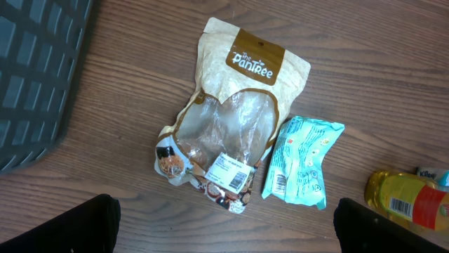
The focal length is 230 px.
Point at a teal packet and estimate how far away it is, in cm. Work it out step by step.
Pixel: (307, 137)
Edge pixels: (293, 203), (313, 119)
Apparent size = √((313 − 293)² + (203 − 119)²) = 86 px
Physical size ≈ 11.2 cm
Depth = focal length × physical size ÷ apparent size = 230 × 11.2 ÷ 86 = 30.0 cm
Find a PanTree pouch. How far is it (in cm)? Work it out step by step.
Pixel: (212, 147)
Edge pixels: (194, 186), (262, 39)
Apparent size = √((262 − 194)² + (186 − 39)²) = 162 px
Physical size ≈ 21.2 cm
Depth = focal length × physical size ÷ apparent size = 230 × 21.2 ÷ 162 = 30.1 cm
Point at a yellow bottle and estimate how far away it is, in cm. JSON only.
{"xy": [407, 197], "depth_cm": 26.7}
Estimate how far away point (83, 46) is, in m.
0.27
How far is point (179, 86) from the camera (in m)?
0.31
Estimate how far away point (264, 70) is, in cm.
29.1
